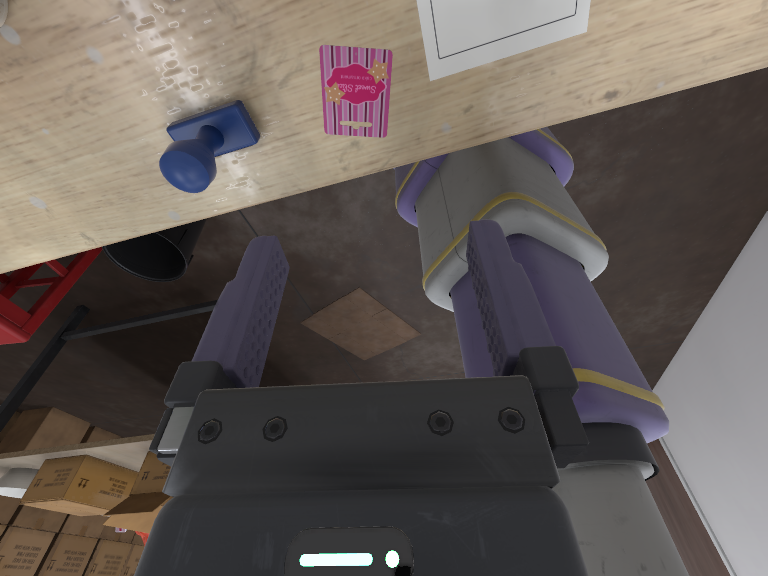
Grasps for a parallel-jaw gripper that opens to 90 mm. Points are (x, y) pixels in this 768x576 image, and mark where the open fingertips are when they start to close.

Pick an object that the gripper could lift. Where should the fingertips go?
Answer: [[170, 117], [220, 187]]

